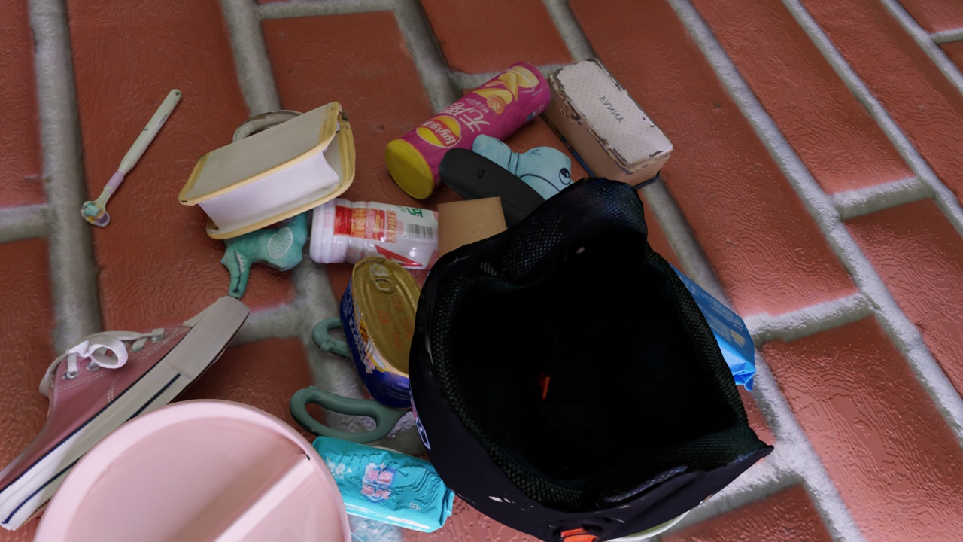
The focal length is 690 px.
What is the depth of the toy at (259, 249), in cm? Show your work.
Opposite edges: (221, 263), (308, 232)
True size ≈ 9.1 cm
Apparent size = √((308 − 221)² + (263 − 232)²) = 92 px
Depth = focal length × true size / apparent size = 690 × 9.1 / 92 = 68.2 cm
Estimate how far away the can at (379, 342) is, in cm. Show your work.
Opposite edges: (385, 258), (373, 399)
True size ≈ 13.0 cm
Apparent size = √((385 − 373)² + (399 − 258)²) = 142 px
Depth = focal length × true size / apparent size = 690 × 13.0 / 142 = 63.2 cm
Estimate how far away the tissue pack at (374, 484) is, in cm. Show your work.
Opposite edges: (323, 461), (454, 493)
True size ≈ 10.9 cm
Apparent size = √((454 − 323)² + (493 − 461)²) = 135 px
Depth = focal length × true size / apparent size = 690 × 10.9 / 135 = 55.7 cm
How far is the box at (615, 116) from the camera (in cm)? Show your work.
Opposite edges: (554, 71), (650, 181)
True size ≈ 17.8 cm
Apparent size = √((650 − 554)² + (181 − 71)²) = 146 px
Depth = focal length × true size / apparent size = 690 × 17.8 / 146 = 84.1 cm
